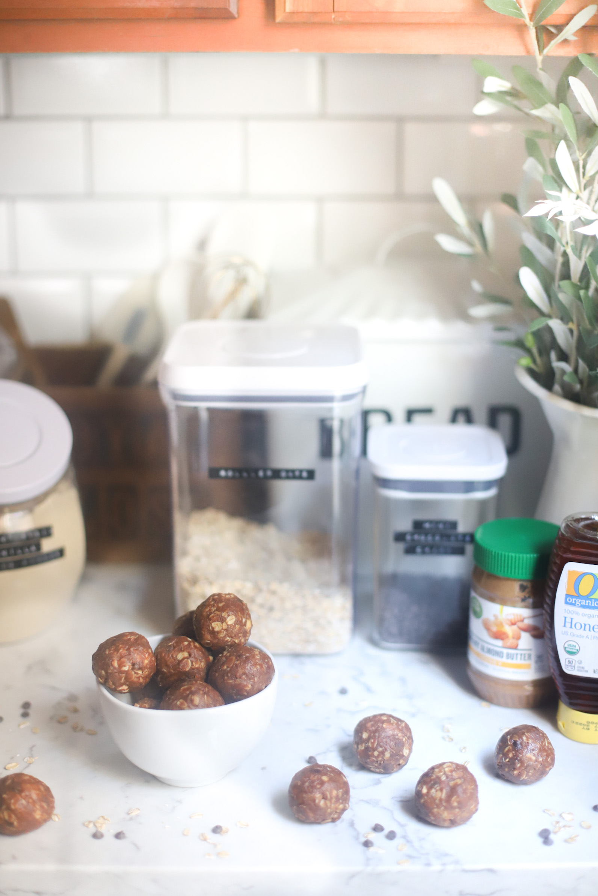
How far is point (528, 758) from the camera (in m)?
0.69
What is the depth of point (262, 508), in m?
0.89
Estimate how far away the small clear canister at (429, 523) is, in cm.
87.9
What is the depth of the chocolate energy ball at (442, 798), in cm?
63.5
